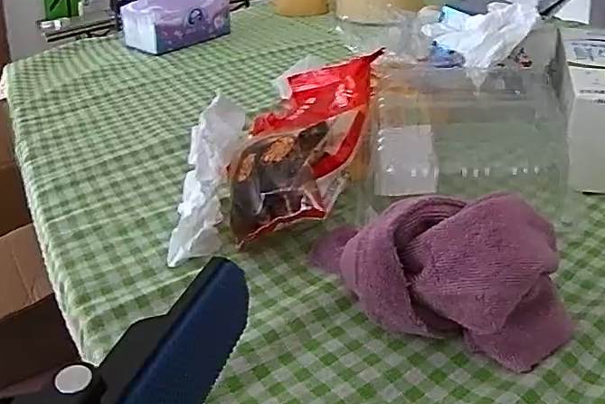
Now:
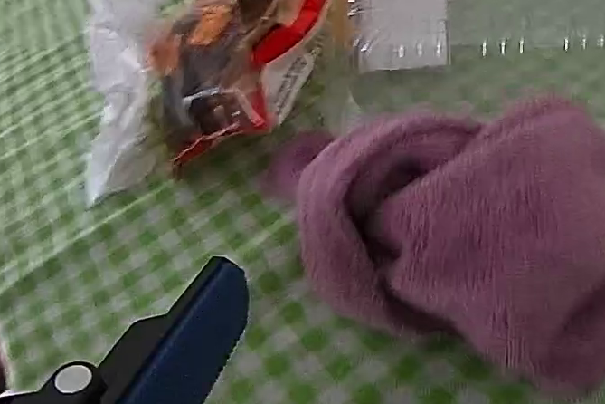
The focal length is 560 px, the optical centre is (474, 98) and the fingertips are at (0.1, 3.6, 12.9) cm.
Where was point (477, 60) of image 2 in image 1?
[456, 179]
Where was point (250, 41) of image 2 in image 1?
[310, 161]
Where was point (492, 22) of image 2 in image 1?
[464, 162]
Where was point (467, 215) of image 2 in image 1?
[462, 241]
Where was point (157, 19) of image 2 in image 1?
[237, 142]
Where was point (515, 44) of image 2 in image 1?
[481, 171]
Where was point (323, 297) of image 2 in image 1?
[366, 314]
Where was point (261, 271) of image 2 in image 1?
[314, 307]
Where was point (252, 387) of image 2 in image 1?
[312, 371]
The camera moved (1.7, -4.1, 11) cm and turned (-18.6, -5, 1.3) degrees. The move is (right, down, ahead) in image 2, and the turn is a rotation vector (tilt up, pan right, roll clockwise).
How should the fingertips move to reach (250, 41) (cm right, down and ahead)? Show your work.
Match in image 1: (310, 161)
Lens distortion: large, but it has little effect on this depth
Corrected for the turn = (310, 161) rotated by (18.6, 5, -1.3) degrees = (360, -19)
Shift in x = 360 - 250 = 110 px
Pixels from centre = 360 - 474 = -114 px
Depth = (focal length × move right - pixels from centre × move ahead) / shift = (560 × 1.7 - (-114) × 11) / 110 = (952 - (-1254)) / 110 = 2206 / 110 = 20.1 cm
Right of the camera ≈ -8.5 cm
Down from the camera ≈ -2.2 cm
Offset = (right, down, depth) - fingertips = (-8.5, -2.2, 20.1) - (0.1, 3.6, 12.9) = (-8.6, -5.8, 7.2) cm
Between the fingers? no
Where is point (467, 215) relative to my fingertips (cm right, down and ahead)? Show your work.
Match in image 1: (462, 241)
Lens distortion: small
Corrected for the turn = (462, 241) rotated by (18.6, 5, -1.3) degrees = (512, 56)
Shift in y = 56 - 215 = -159 px
Pixels from centre = 56 - 98 = -42 px
Depth = (focal length × move down - pixels from centre × move ahead) / shift = (560 × (-4.1) - (-42) × 11) / (-159) = (-2296 - (-462)) / (-159) = -1834 / (-159) = 11.5 cm
Right of the camera = (x - centre x) × depth / focal length = (467 - 474) × 11.5 / 560 = -0.1 cm
Down from the camera = (y - centre y) × depth / focal length = (215 - 98) × 11.5 / 560 = 2.4 cm
Offset = (right, down, depth) - fingertips = (-0.1, 2.4, 11.5) - (0.1, 3.6, 12.9) = (-0.2, -1.2, -1.4) cm
Between the fingers? maybe
